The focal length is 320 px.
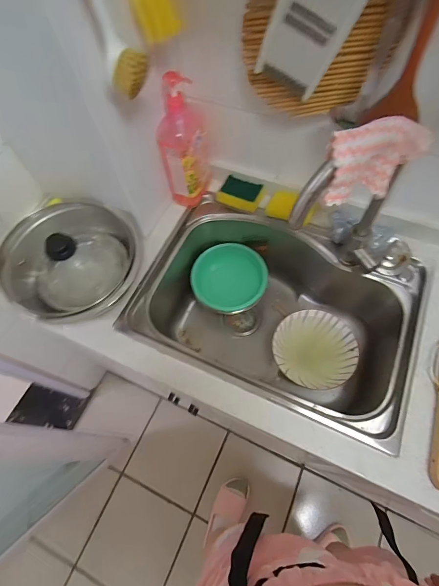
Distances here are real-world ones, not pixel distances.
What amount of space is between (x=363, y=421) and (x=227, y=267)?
0.497m

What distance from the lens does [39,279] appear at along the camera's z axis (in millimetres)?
691

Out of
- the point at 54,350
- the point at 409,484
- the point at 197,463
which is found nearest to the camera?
the point at 409,484

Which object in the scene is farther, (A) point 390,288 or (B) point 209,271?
(B) point 209,271

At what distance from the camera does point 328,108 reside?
0.552 m

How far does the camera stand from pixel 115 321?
0.657 meters

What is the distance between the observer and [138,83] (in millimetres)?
462

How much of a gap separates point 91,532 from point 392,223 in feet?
4.573

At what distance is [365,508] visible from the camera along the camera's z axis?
113.5cm

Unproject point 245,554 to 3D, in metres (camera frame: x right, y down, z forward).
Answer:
(0.034, 0.348, 0.423)

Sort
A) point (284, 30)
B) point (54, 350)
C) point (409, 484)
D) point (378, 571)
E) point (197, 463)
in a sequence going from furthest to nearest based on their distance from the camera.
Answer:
point (197, 463) → point (54, 350) → point (409, 484) → point (284, 30) → point (378, 571)

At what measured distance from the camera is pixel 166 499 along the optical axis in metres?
1.169

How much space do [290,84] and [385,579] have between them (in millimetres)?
676

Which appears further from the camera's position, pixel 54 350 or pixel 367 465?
pixel 54 350

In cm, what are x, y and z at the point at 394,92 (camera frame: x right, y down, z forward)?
(25.3, -29.1, 46.0)

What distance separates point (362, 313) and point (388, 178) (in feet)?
1.522

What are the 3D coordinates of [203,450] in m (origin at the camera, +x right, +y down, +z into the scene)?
(-0.062, 0.614, 1.238)

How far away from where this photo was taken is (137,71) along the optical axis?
43.8cm

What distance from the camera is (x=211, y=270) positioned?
911mm

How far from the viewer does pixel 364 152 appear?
0.374 m

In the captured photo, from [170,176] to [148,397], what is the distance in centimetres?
93.3

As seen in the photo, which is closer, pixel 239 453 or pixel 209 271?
pixel 209 271

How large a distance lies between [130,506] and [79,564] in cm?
22.7
